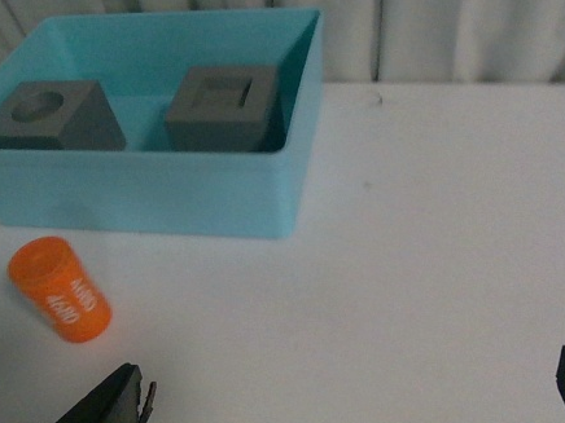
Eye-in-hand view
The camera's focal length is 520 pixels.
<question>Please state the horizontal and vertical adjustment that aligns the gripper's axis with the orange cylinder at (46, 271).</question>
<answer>It's 17.4 centimetres to the left and 11.8 centimetres down.</answer>
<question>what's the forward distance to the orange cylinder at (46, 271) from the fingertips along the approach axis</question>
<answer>Around 22.2 centimetres to go.</answer>
